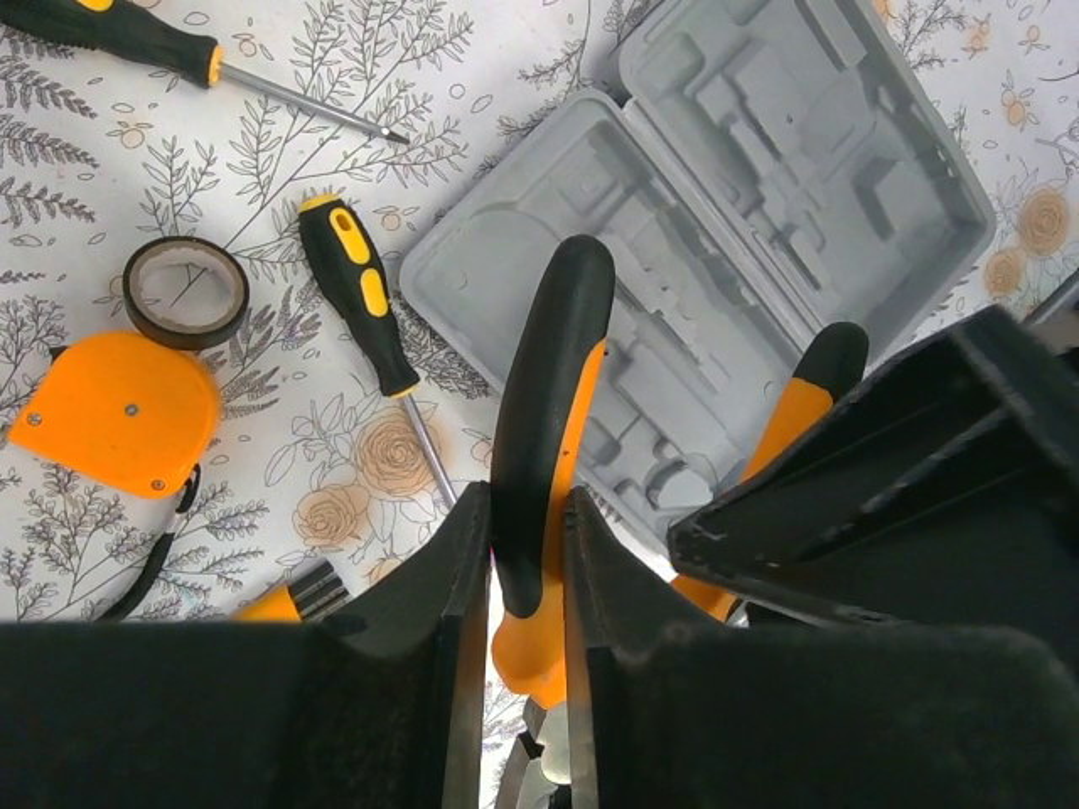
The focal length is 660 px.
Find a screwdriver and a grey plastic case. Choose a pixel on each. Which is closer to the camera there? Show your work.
Screwdriver: pixel (122, 29), depth ≈ 22.5 cm
Grey plastic case: pixel (778, 189), depth ≈ 31.3 cm
Comparison: 22.5 < 31.3
Closer: screwdriver
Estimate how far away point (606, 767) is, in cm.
6.1
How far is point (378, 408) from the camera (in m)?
0.286
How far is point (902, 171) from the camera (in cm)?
32.4
